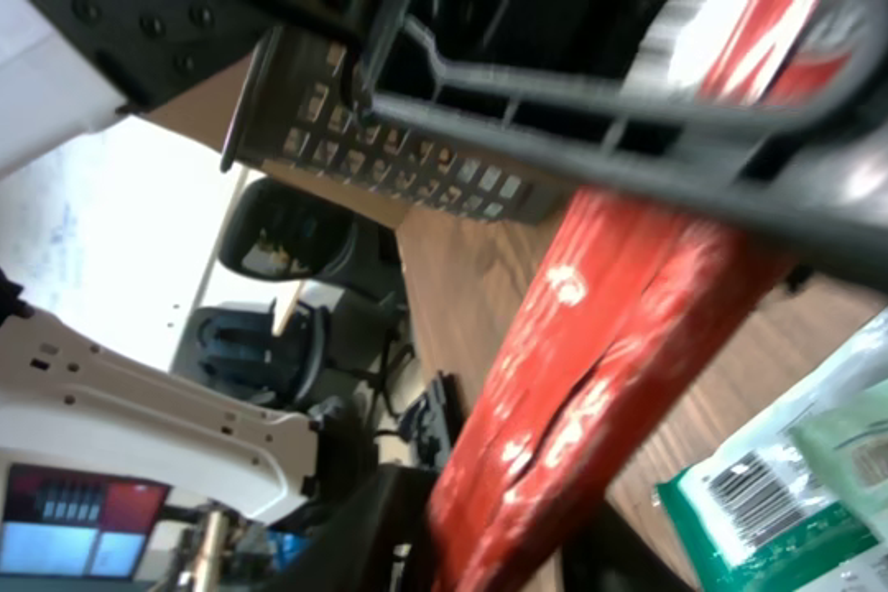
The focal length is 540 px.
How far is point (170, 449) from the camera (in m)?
0.310
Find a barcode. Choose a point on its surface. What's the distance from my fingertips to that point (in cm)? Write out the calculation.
Where the fingertips would meet: at (477, 491), depth ≈ 9.5 cm
Barcode: at (752, 495), depth ≈ 25.1 cm
Forward = object depth - fingertip depth = 25.1 - 9.5 = 15.6 cm
Right of the fingertips ≈ 13.0 cm
Down from the fingertips ≈ 6.0 cm
Total distance = sqrt(forward^2 + right^2 + down^2) = sqrt(15.6^2 + 13.0^2 + 6.0^2) = 21.2 cm
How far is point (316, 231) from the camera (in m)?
1.555
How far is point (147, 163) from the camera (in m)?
2.281
